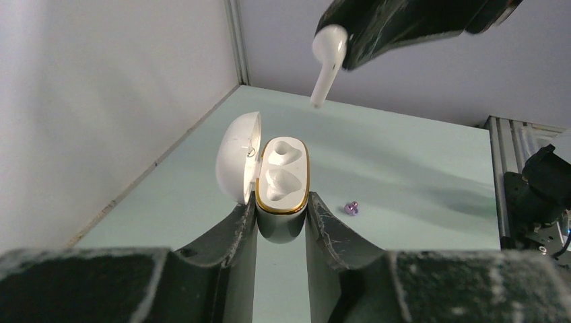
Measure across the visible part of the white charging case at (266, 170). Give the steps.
Physical span ≈ 5.0 cm
Opposite edges: (228, 128), (303, 212)
Span in pixels = √((303 − 228)² + (212 − 128)²) = 113 px
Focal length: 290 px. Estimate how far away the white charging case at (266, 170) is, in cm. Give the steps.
Depth = focal length × physical span / span in pixels = 290 × 5.0 / 113 = 12.8 cm
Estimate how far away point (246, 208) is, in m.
0.118
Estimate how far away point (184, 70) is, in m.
0.723
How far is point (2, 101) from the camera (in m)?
0.409
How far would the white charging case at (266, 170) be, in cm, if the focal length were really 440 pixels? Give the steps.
Depth = focal length × physical span / span in pixels = 440 × 5.0 / 113 = 19.5 cm
